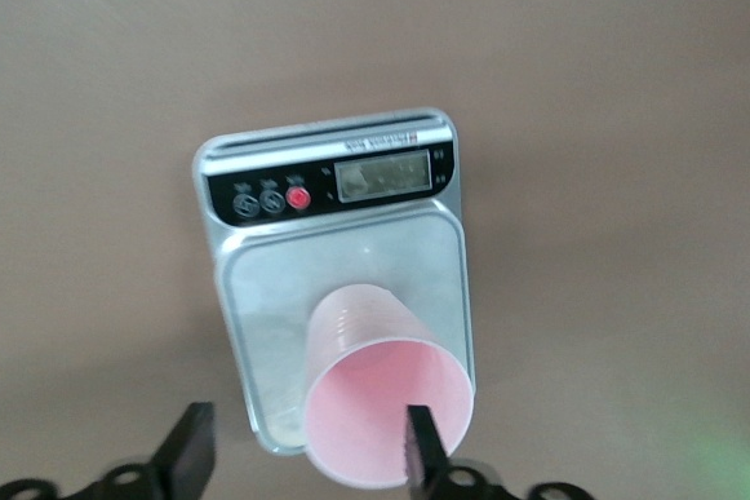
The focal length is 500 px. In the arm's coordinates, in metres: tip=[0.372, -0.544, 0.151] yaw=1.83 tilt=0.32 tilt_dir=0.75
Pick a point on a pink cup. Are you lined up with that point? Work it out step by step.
Pink cup: pixel (376, 362)
Where the gripper would land: (287, 270)
Offset right in the image ≈ 0.047 m
Offset up in the image ≈ -0.054 m
Image right, in the arm's axes = (cos(yaw), sin(yaw)) = (cos(1.83), sin(1.83)) = (-0.256, 0.967)
Image up, in the arm's axes = (-sin(yaw), cos(yaw)) = (-0.967, -0.256)
Move = offset right × image right + offset up × image up = 0.047 × (-0.256, 0.967) + (-0.054) × (-0.967, -0.256) = (0.040, 0.059) m
Target = tip + move = (0.372, -0.544) + (0.040, 0.059) = (0.412, -0.485) m
Distance to move = √(0.040² + 0.059²) = 0.071 m
Lined up (within 0.02 m)? 0.071 ≥ 0.02, so no
